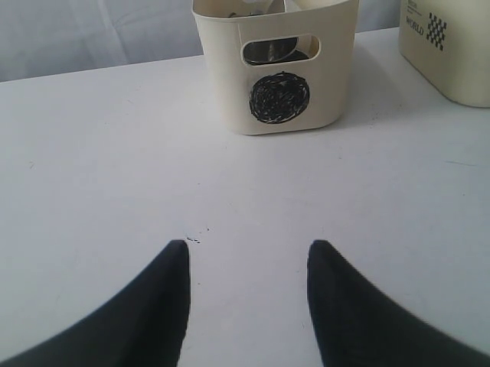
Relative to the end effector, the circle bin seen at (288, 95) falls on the right.
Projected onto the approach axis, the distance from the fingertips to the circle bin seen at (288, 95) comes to 307 millimeters.
